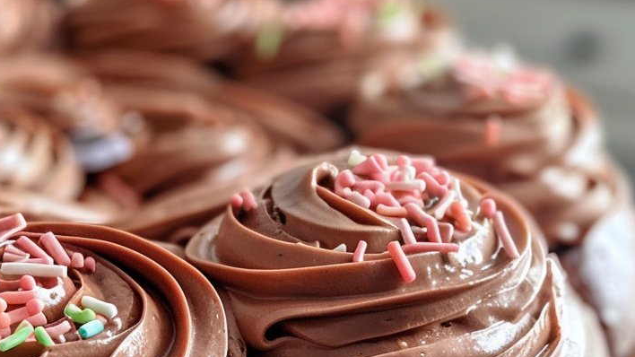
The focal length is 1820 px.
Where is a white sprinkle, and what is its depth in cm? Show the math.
Pixel: (31, 269)
Edge pixels: (0, 268), (65, 270)
Size in the image = √((65 - 0)² + (270 - 268)²) = 65 px
Actual size ≈ 1.0 cm
Depth = focal length · actual size / size in the image = 1820 · 1.0 / 65 = 28.0 cm
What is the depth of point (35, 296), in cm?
28.2
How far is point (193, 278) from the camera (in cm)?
29.5
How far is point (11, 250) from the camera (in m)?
0.291
